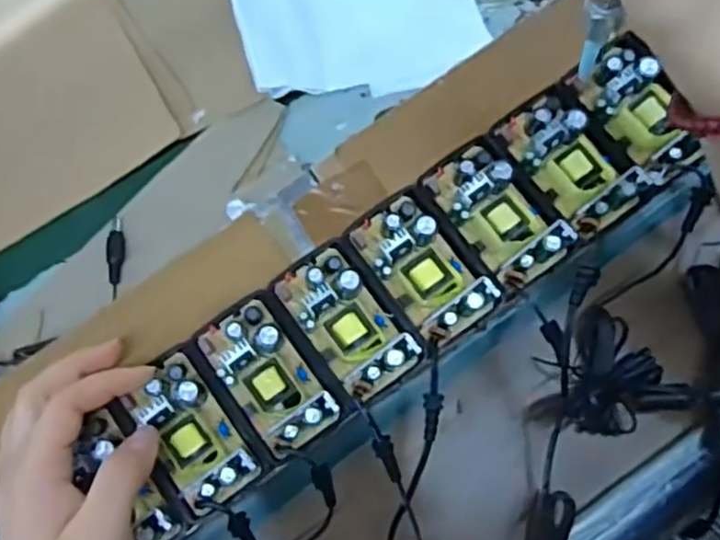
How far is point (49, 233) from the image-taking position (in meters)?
0.43

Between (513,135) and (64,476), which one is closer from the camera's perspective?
(64,476)

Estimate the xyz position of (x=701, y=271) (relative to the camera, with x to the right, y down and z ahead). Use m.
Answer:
(0.194, 0.002, 0.415)

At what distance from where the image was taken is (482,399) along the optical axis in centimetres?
43.2

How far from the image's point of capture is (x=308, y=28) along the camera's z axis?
44.8 centimetres

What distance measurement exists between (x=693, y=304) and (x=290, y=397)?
0.796 feet

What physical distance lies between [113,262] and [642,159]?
0.993ft

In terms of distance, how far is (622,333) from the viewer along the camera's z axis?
42.0cm

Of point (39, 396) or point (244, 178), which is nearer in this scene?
point (39, 396)

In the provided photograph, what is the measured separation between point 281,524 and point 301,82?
271 millimetres

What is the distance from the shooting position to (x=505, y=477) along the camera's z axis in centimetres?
41.7

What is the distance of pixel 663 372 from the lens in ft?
1.36

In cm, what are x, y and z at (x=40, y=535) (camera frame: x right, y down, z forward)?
(-13.1, 10.9, 26.7)

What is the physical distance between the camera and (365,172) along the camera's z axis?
388 millimetres

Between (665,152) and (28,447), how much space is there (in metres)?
0.34

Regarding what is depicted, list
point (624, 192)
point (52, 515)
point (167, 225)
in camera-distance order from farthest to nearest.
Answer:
point (167, 225)
point (624, 192)
point (52, 515)

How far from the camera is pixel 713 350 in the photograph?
1.348 feet

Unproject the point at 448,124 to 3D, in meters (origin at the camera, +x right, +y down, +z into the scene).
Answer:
(0.048, -0.080, 0.397)

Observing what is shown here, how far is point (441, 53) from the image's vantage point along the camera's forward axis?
1.516ft

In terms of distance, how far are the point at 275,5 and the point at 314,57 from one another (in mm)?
41

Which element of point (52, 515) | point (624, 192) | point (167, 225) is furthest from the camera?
point (167, 225)

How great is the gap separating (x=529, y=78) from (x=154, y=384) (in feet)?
0.86
